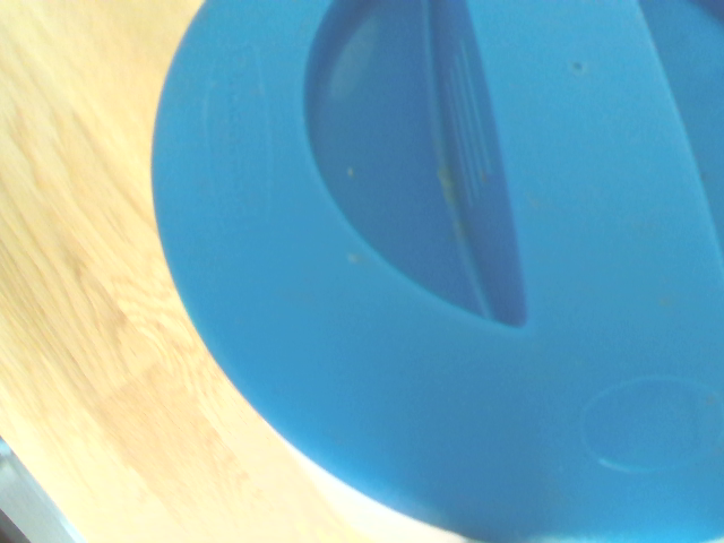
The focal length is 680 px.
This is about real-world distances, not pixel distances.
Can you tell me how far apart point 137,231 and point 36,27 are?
13.3 cm

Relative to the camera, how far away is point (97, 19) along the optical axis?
0.408 metres

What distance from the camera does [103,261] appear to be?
1.373 feet

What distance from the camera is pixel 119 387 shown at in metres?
0.425

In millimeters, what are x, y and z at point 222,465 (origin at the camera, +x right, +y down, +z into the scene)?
(-88, 126, 432)

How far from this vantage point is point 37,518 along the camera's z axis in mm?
426

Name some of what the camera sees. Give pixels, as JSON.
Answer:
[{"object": "blue lid", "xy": [451, 259]}]

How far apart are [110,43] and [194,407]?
22.5 centimetres

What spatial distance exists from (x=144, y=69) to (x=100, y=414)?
21.1 centimetres

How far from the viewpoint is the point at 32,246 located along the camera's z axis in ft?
1.364

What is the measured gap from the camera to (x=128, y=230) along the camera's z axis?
1.370ft

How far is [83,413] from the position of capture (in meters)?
0.425

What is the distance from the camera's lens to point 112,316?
1.382 feet

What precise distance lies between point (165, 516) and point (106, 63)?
27.9 cm

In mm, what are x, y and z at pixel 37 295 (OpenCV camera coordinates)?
(-196, 19, 418)
